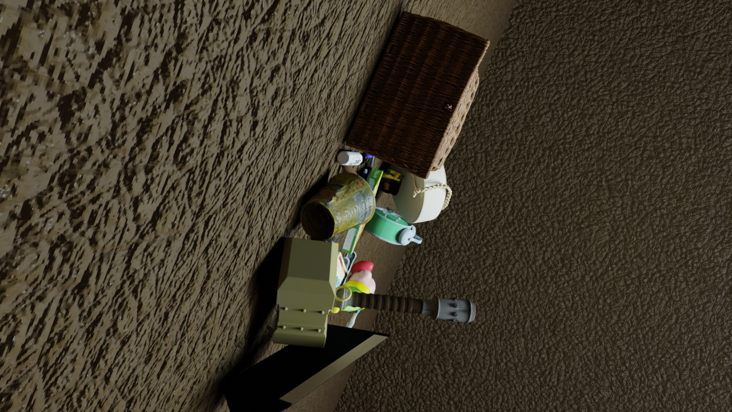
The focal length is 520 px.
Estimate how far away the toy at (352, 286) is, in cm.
117.5
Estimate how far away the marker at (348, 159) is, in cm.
95.9
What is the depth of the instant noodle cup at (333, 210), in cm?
86.8
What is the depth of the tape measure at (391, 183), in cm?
131.2
